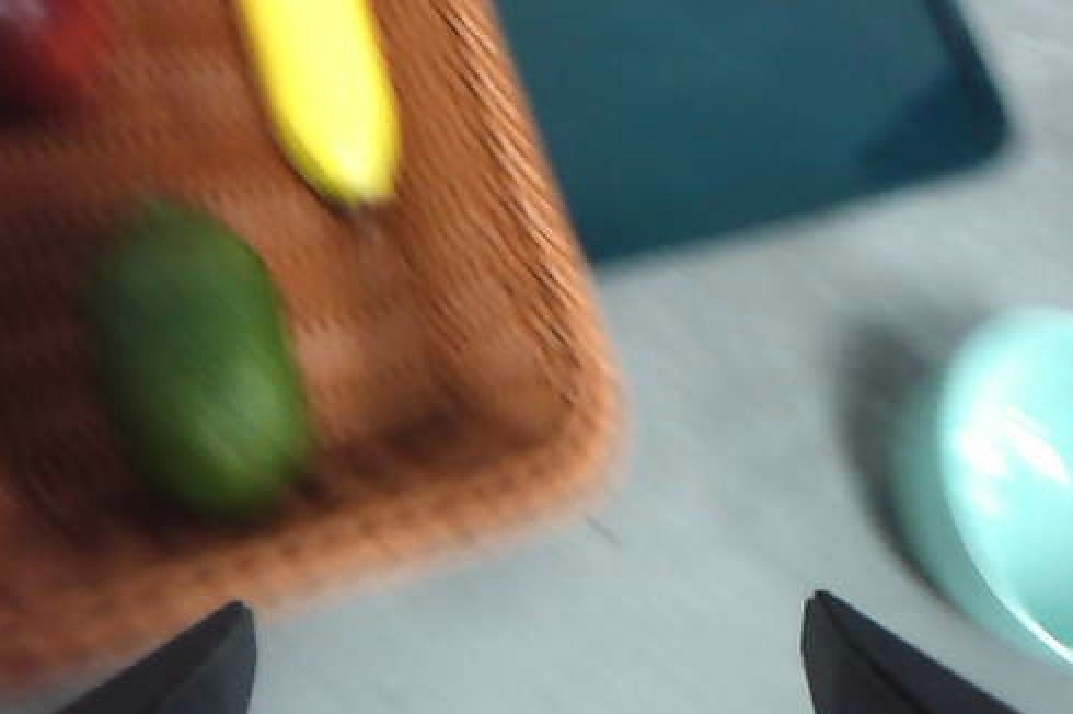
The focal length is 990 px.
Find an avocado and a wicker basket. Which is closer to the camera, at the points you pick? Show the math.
Avocado: pixel (200, 360), depth ≈ 25.3 cm
Wicker basket: pixel (498, 255), depth ≈ 30.5 cm
Depths: 25.3 < 30.5
Closer to the camera: avocado
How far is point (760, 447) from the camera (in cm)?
36.3
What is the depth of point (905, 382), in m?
0.39
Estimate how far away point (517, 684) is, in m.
0.31
